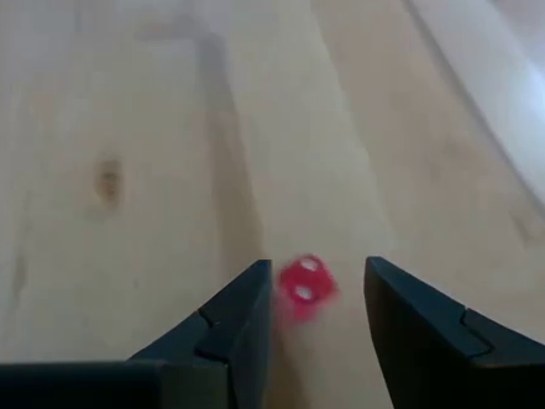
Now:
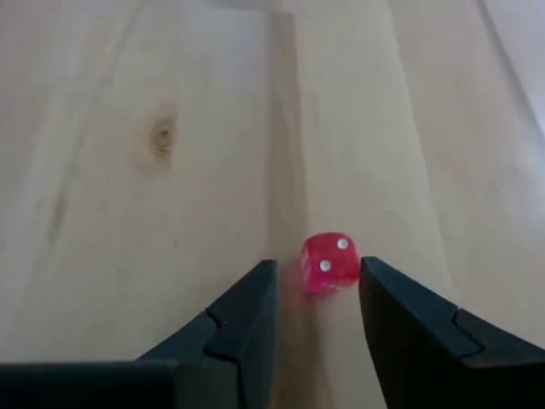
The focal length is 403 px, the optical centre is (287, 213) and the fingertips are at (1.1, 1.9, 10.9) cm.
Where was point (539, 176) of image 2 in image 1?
[477, 148]
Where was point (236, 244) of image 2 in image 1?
[195, 270]
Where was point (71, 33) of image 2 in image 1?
[6, 96]
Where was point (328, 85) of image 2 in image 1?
[264, 101]
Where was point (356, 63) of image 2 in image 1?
[288, 74]
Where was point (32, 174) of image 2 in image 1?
out of view
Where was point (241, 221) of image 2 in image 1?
[197, 247]
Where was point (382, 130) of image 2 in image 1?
[321, 135]
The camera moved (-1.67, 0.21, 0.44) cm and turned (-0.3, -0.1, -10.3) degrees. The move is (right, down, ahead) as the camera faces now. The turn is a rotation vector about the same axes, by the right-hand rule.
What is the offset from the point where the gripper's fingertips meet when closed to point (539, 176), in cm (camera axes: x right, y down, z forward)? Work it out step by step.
In image 1: (477, 148)
Lens distortion: small
Corrected for the turn = (477, 148) rotated by (0.3, 0.1, 10.3) degrees = (487, 181)
Parallax in x = 487 - 539 = -52 px
Pixels from centre = 487 - 287 = 200 px
Depth = (focal length * move right - pixels from centre * move ahead) / parallax = (403 * (-1.67) - 200 * 0.44) / (-52) = (-673.01 - 88) / (-52) = -761.01 / (-52) = 14.6 cm
Right of the camera = (x - centre x) * depth / focal length = (539 - 287) * 14.6 / 403 = 9.1 cm
Down from the camera = (y - centre y) * depth / focal length = (176 - 213) * 14.6 / 403 = -1.3 cm
From the fingertips = (right, down, depth) - fingertips = (9.1, -1.3, 14.6) - (1.1, 1.9, 10.9) = (8.0, -3.2, 3.7) cm
If I closed now, would that point be between the fingertips? no
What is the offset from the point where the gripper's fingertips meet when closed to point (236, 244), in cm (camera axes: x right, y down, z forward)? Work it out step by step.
In image 1: (195, 270)
Lens distortion: small
Corrected for the turn = (195, 270) rotated by (0.3, 0.1, 10.3) degrees = (187, 251)
Parallax in x = 187 - 236 = -49 px
Pixels from centre = 187 - 287 = -100 px
Depth = (focal length * move right - pixels from centre * move ahead) / parallax = (403 * (-1.67) - (-100) * 0.44) / (-49) = (-673.01 - (-44)) / (-49) = -629.01 / (-49) = 12.8 cm
Right of the camera = (x - centre x) * depth / focal length = (236 - 287) * 12.8 / 403 = -1.6 cm
Down from the camera = (y - centre y) * depth / focal length = (244 - 213) * 12.8 / 403 = 1.0 cm
From the fingertips = (right, down, depth) - fingertips = (-1.6, 1.0, 12.8) - (1.1, 1.9, 10.9) = (-2.7, -0.9, 1.9) cm
If I closed now, would that point be between the fingertips? no
